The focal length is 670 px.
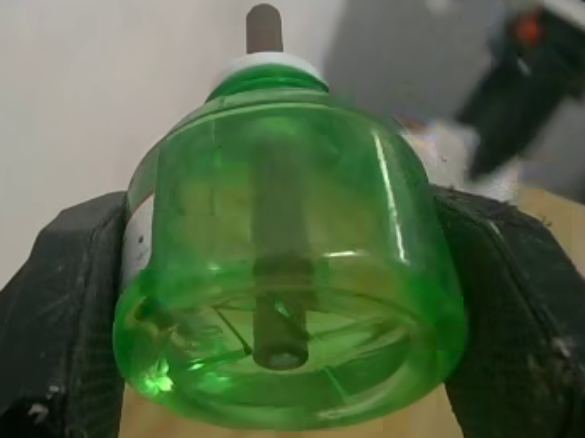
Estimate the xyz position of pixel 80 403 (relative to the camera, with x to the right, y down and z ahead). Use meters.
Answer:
(-0.021, 0.018, 0.064)

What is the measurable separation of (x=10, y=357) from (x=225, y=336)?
25 mm

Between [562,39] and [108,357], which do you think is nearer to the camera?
[108,357]

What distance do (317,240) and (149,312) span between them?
21mm

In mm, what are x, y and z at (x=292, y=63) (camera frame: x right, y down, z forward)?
(0, -25, 106)

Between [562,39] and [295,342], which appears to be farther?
[562,39]

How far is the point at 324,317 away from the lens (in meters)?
0.076

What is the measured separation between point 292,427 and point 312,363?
0.048 ft

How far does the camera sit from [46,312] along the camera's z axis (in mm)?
66

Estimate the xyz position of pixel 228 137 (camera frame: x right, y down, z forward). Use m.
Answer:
(-0.008, -0.010, 0.080)

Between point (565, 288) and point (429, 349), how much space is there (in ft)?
0.055

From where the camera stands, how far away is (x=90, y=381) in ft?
0.222

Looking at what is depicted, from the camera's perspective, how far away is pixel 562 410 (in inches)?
2.57

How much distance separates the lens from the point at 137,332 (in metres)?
0.076

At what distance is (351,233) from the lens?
2.84 inches

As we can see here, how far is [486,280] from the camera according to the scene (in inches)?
3.04

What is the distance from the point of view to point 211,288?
0.071 metres

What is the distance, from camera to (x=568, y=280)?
0.240 feet

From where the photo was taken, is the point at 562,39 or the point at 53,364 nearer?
the point at 53,364

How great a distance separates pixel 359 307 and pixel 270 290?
1.0 cm
